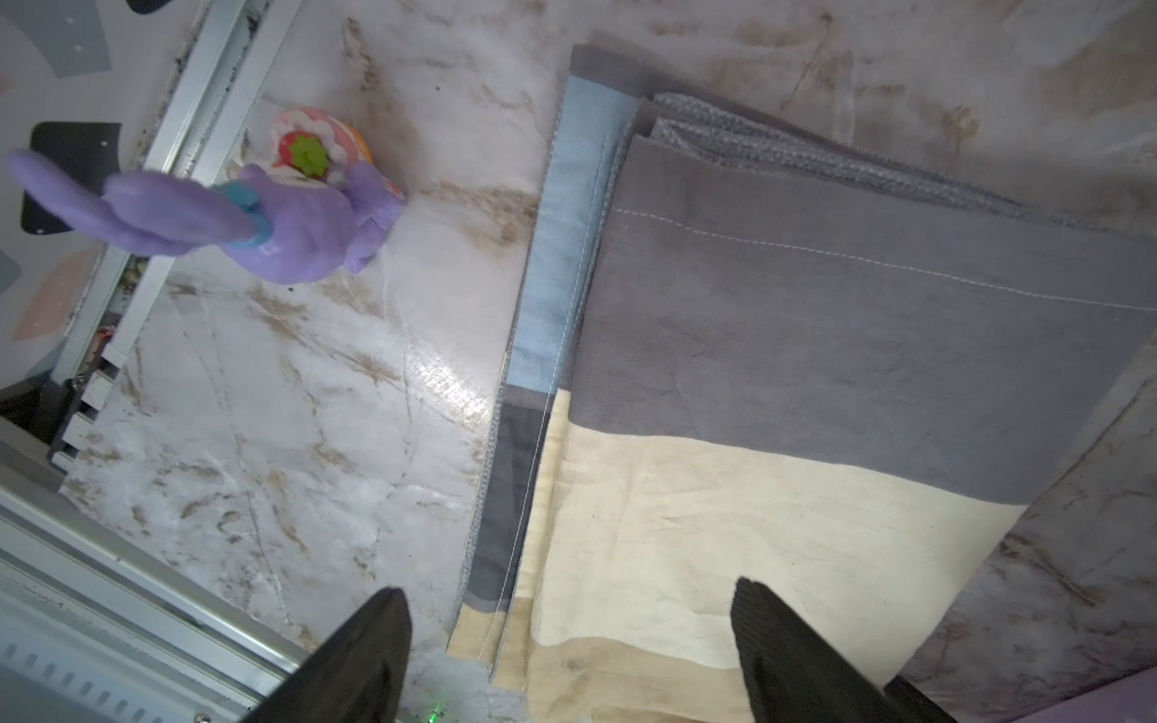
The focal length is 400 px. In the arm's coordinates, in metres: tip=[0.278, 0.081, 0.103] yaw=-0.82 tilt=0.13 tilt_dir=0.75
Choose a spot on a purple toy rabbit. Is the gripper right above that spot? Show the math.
Purple toy rabbit: at (294, 232)
Going straight down, the gripper lands at: (573, 422)
Offset right in the image ≈ -0.077 m
Offset up in the image ≈ 0.077 m
Image right, in the arm's axes = (cos(yaw), sin(yaw)) = (cos(-0.82), sin(-0.82)) = (0.682, -0.731)
Image up, in the arm's axes = (-sin(yaw), cos(yaw)) = (0.731, 0.682)
Move = offset right × image right + offset up × image up = -0.077 × (0.682, -0.731) + 0.077 × (0.731, 0.682) = (0.004, 0.109) m
New position = tip + move = (0.278, 0.081) + (0.004, 0.109) = (0.282, 0.190) m
Distance to move = √(0.004² + 0.109²) = 0.109 m
Lined up (within 0.02 m)? 0.109 ≥ 0.02, so no
